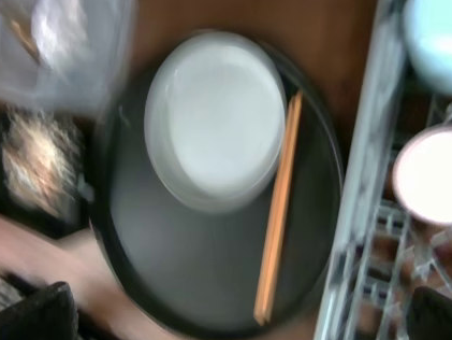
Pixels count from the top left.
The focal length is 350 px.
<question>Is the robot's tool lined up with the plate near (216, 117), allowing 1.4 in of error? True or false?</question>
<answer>false</answer>
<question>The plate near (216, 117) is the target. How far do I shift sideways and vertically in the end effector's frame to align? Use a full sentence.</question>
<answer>The in-plane displacement from the gripper axis to the plate near (216, 117) amounts to 0.030 m left and 0.040 m down.</answer>
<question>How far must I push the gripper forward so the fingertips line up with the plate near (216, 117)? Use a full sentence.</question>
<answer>The plate near (216, 117) lies ahead of the gripper tips, along the gripper axis, by 0.334 m.</answer>
